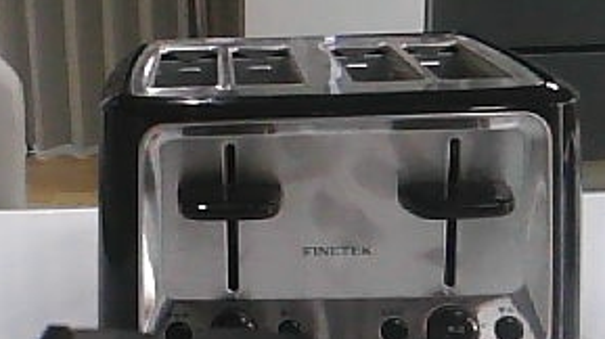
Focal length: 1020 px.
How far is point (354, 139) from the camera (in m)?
0.53
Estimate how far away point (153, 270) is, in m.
0.55
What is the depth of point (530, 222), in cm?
53.1
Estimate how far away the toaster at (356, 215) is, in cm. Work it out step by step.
Real size ≈ 24.8 cm
Edge pixels: (101, 220), (578, 212)
Size in pixels = √((578 - 101)² + (220 - 212)²) = 477 px
Depth = focal length · real size / size in pixels = 1020 · 24.8 / 477 = 53.0 cm
